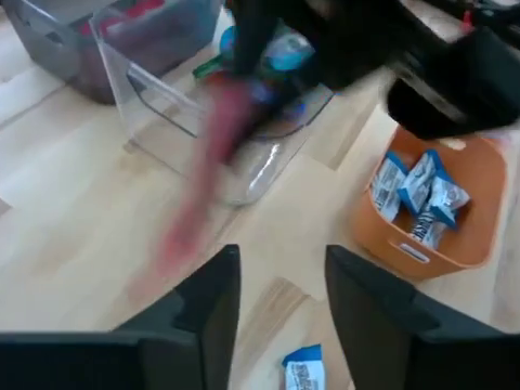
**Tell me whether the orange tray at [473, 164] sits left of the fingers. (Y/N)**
N

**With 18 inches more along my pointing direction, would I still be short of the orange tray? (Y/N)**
N

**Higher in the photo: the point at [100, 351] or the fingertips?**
the fingertips

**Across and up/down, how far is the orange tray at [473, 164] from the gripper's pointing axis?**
right 8.2 inches, down 1.2 inches

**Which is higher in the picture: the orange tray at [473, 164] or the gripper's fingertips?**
the orange tray at [473, 164]

